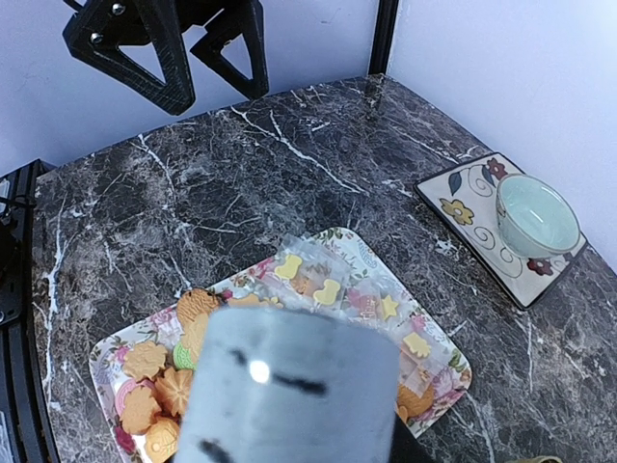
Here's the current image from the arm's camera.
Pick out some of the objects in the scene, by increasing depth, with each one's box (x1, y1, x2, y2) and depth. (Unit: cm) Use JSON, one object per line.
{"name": "brown cookie", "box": [145, 418, 179, 463], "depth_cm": 20.5}
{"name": "brown cookie", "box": [121, 386, 161, 435], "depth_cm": 21.1}
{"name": "brown cookie", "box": [155, 368, 193, 417], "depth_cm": 23.1}
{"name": "pink cookie", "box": [115, 379, 154, 416], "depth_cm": 23.6}
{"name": "brown cookie", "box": [396, 384, 435, 422], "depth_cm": 23.8}
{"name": "brown cookie", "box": [122, 340, 168, 381], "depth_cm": 24.7}
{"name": "brown cookie", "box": [180, 313, 209, 365], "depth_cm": 25.2}
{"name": "green cookie", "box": [173, 342, 197, 370], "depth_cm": 25.6}
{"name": "floral tray", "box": [90, 228, 471, 463], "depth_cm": 25.7}
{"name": "brown cookie", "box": [176, 288, 221, 330], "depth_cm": 28.0}
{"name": "light green bowl", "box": [496, 174, 580, 259], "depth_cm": 33.5}
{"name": "floral tray", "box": [416, 153, 587, 309], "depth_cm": 40.3}

